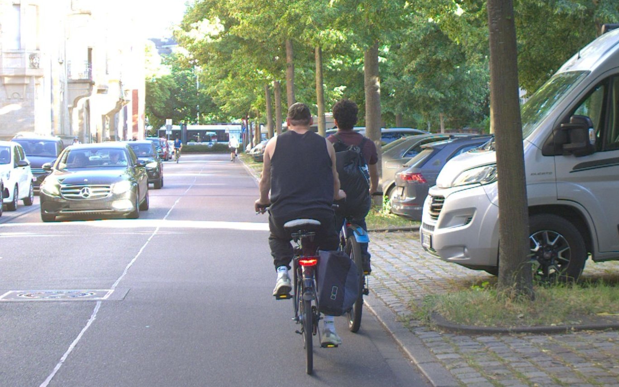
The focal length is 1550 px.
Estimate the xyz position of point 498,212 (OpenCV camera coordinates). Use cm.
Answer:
(169, 16, 1398)

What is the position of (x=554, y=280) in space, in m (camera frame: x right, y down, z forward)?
(2.18, 0.76, 13.93)

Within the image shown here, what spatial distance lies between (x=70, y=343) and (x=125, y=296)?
2777 millimetres

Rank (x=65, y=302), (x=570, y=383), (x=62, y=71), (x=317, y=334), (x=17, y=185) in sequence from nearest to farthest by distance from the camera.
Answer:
(x=570, y=383) < (x=317, y=334) < (x=65, y=302) < (x=17, y=185) < (x=62, y=71)

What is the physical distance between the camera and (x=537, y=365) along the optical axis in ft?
32.3

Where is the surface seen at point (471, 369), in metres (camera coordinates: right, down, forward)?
(1.03, 1.11, 9.98)

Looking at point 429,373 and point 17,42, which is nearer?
point 429,373

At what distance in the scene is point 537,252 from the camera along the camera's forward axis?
40.0 ft

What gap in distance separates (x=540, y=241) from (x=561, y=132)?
7.02 feet

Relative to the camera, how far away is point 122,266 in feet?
58.0

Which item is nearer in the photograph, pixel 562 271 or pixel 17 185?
pixel 562 271

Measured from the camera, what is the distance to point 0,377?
9.63 meters

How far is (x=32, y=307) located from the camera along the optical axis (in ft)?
43.3

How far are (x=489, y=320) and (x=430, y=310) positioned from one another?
1339mm

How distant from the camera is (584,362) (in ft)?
32.8

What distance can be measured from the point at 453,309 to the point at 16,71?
57.1m

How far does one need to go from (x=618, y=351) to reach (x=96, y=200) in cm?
1970

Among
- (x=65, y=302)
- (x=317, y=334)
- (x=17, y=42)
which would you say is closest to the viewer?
(x=317, y=334)

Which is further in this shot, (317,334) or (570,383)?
(317,334)

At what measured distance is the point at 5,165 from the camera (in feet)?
95.7

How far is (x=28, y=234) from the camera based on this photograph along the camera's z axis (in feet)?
81.4

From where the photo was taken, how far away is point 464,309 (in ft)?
40.3

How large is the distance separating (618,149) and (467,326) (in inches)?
128
